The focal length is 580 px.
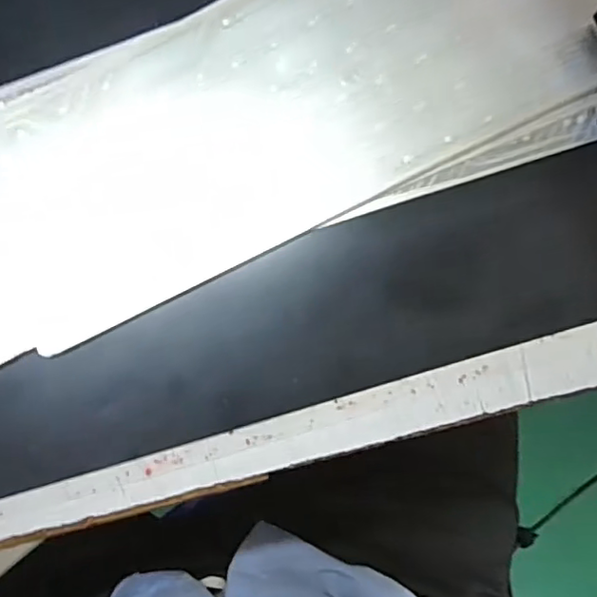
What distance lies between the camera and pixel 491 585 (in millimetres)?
506

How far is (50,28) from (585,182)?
35.2 centimetres

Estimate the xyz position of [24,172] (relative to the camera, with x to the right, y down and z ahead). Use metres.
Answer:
(-0.129, -0.059, 0.262)

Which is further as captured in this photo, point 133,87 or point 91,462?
point 133,87

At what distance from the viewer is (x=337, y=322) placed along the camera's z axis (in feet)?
0.898

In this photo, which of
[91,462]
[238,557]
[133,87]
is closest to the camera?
[91,462]

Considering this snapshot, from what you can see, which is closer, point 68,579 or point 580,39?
point 580,39

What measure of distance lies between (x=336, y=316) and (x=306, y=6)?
5.46 inches

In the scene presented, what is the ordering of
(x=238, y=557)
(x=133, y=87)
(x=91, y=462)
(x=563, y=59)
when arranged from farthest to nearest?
(x=238, y=557)
(x=563, y=59)
(x=133, y=87)
(x=91, y=462)

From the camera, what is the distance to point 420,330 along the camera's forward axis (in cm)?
28.0

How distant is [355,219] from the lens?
0.931 feet

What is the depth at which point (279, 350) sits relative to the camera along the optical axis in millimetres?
268

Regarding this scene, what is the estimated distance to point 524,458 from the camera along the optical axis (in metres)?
0.879

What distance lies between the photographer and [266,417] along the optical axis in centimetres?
26.5

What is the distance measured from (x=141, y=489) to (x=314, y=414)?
8.6cm

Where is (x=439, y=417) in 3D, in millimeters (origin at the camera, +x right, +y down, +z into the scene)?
(59, 56, 277)

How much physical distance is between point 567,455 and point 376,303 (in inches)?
26.72

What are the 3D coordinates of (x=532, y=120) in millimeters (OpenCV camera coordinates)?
(93, -71, 299)

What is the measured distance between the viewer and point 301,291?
0.894ft

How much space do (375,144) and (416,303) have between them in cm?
7.2

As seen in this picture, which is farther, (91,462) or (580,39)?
(580,39)

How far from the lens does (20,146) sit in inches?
10.40
